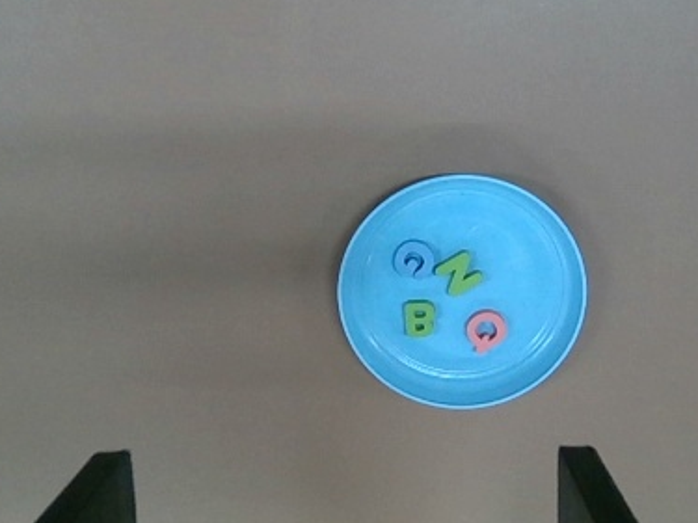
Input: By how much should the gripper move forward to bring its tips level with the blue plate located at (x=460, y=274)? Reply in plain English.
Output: Along the gripper's pointing direction, the blue plate located at (x=460, y=274) lies ahead of the fingertips by 41.8 cm.
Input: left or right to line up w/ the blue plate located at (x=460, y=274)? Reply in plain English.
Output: To bring the tool in line with the blue plate located at (x=460, y=274), nudge it right.
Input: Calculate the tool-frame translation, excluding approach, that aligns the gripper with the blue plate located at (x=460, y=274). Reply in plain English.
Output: The sideways and vertical offset from the gripper's axis to the blue plate located at (x=460, y=274) is 6.9 cm to the right and 5.1 cm down.
